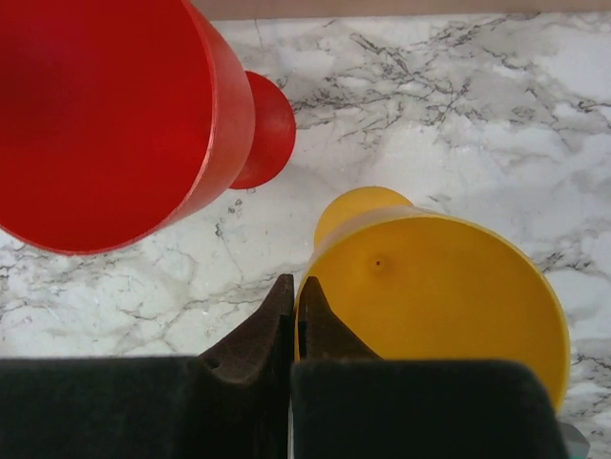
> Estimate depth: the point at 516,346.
About 14.1cm.
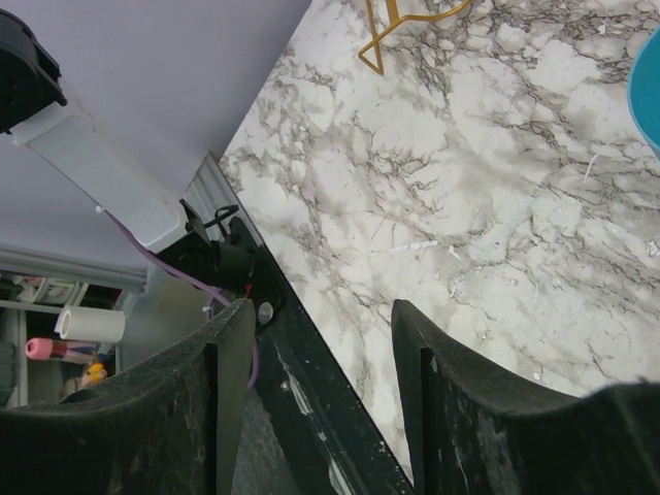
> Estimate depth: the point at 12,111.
About 36.1cm.
